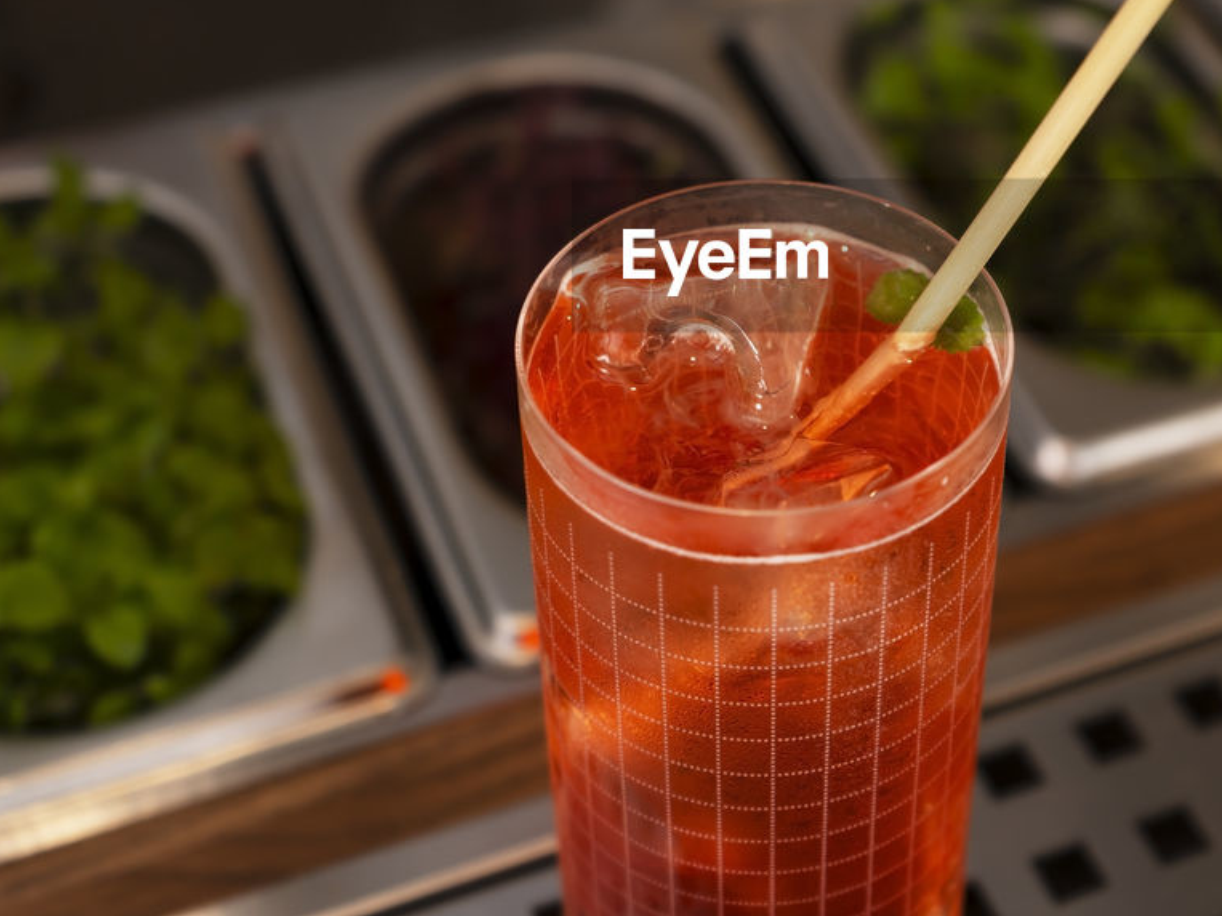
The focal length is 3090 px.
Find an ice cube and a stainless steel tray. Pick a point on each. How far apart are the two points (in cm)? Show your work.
Ice cube: at (711, 337), depth ~ 48.1 cm
Stainless steel tray: at (1064, 391), depth ~ 71.0 cm
Difference across the image ~ 7.1 cm
Depth difference = 71.0 - 48.1 = 22.9 cm
Total distance = sqrt(difference across the image**2 + depth difference**2) = sqrt(7.1**2 + 22.9**2) = 24.0 cm
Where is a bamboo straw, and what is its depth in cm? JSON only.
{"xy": [1085, 85], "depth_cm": 43.4}
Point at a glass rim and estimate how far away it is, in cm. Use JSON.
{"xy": [756, 513], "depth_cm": 44.4}
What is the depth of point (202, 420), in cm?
66.4
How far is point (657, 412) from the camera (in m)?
0.480
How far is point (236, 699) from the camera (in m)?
0.619
